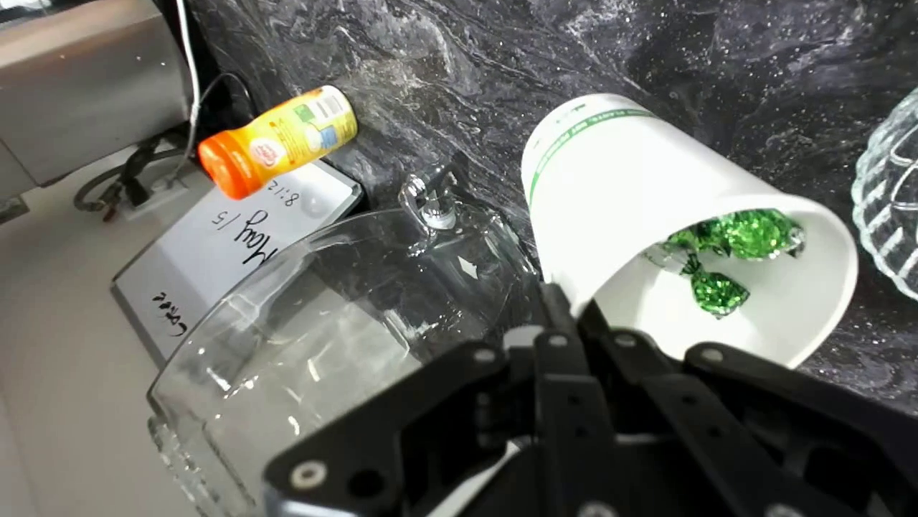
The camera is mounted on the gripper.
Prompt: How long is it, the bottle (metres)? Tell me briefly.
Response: Approximately 0.177 m.

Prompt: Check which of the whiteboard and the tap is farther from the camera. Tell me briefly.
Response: That's the whiteboard.

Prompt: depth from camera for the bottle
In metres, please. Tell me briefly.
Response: It's about 0.596 m away.

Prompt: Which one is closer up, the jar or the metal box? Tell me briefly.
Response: The jar is nearer.

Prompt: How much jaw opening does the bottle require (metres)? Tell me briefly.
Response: I'd put it at 0.070 m.

